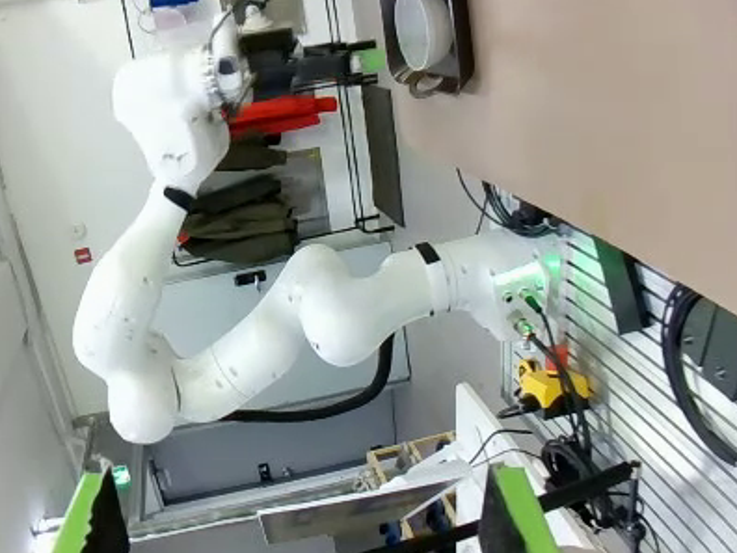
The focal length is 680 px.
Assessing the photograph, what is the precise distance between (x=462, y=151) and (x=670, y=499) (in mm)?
547

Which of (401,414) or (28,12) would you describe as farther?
(401,414)

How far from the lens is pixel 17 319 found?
3479 mm

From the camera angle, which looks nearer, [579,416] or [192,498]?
[579,416]

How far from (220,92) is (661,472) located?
749mm

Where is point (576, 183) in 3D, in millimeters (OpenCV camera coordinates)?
(210, -93, 656)

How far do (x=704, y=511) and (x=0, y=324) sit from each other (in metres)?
3.47

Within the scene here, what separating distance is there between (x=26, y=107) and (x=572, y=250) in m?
3.29

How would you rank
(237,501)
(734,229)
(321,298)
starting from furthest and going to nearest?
(237,501) > (321,298) > (734,229)

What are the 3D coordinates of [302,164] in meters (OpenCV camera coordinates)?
(-0.368, -0.636, 3.788)

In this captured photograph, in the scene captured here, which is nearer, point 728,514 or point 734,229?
point 734,229

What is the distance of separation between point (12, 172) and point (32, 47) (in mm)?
723

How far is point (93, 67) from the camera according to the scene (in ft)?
10.71

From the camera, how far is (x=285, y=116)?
3366 millimetres

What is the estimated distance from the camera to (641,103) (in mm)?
523

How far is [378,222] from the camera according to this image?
13.077 feet

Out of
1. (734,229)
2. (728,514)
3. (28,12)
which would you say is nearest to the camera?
(734,229)

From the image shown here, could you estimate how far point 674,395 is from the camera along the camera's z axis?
0.75 m

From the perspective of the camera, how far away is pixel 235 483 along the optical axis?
14.756 feet

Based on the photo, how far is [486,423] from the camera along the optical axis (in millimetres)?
1237

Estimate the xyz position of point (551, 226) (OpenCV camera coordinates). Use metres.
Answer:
(0.278, -0.076, 0.996)

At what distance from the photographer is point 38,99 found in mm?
3276

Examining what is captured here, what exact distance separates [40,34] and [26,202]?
96.2 centimetres
